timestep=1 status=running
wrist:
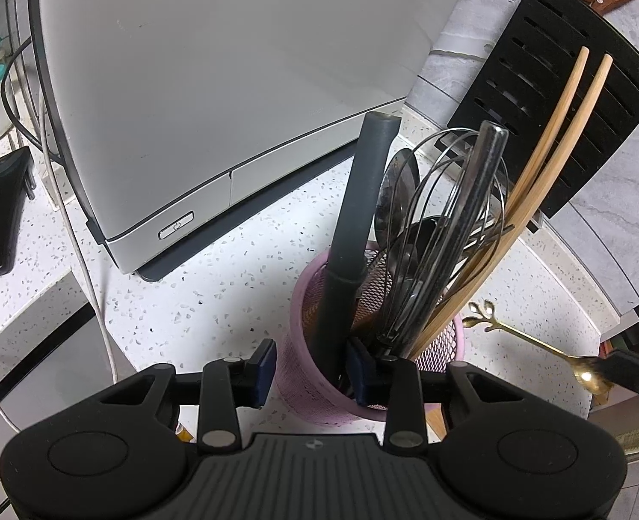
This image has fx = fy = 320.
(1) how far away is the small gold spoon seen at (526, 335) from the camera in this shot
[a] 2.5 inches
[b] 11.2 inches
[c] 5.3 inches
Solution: b
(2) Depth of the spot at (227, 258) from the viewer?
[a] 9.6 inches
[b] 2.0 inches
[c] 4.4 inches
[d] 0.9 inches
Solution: a
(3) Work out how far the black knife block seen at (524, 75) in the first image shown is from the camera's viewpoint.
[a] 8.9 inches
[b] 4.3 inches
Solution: a
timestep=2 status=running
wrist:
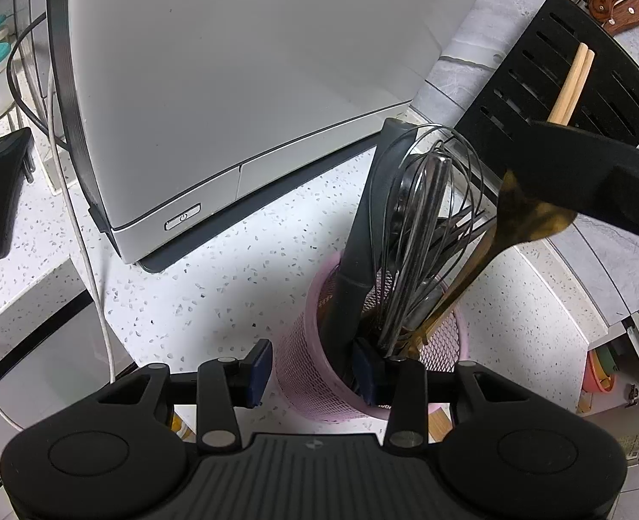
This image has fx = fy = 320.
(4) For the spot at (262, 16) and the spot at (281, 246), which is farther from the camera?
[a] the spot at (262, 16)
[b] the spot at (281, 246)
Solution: b
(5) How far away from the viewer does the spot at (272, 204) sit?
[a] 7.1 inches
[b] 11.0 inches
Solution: b
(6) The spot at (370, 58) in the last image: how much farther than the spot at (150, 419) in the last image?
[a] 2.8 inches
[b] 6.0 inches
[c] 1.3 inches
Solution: b
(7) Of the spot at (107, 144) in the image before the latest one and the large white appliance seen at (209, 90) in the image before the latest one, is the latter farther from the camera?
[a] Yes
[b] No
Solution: a
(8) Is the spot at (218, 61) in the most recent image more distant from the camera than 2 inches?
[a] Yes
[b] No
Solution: a
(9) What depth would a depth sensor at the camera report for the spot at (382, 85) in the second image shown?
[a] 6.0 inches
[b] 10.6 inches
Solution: b
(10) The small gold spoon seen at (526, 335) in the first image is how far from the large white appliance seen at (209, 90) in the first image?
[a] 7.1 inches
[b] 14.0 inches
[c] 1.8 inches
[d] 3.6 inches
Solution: b
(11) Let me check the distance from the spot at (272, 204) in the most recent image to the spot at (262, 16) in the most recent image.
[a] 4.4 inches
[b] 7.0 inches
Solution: b
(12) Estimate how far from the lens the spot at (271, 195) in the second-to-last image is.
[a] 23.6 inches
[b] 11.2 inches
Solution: b
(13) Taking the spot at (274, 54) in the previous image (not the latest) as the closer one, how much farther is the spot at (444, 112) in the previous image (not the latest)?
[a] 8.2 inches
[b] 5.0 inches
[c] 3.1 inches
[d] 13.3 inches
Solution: a
